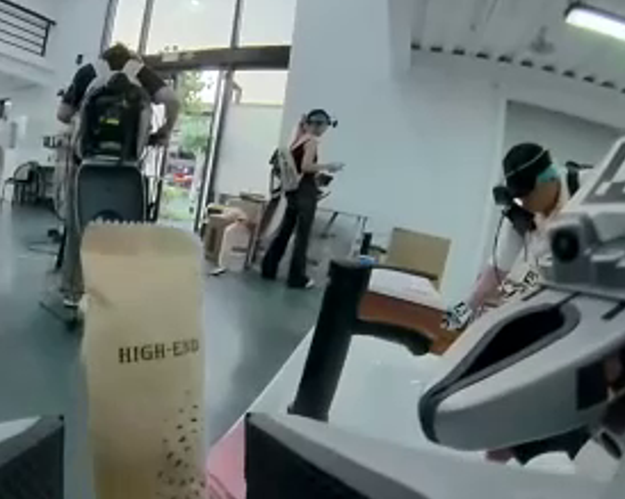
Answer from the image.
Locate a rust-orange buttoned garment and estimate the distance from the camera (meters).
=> I can't tell, because I don't see any rust-orange buttoned garment.
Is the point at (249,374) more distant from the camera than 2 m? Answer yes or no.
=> no
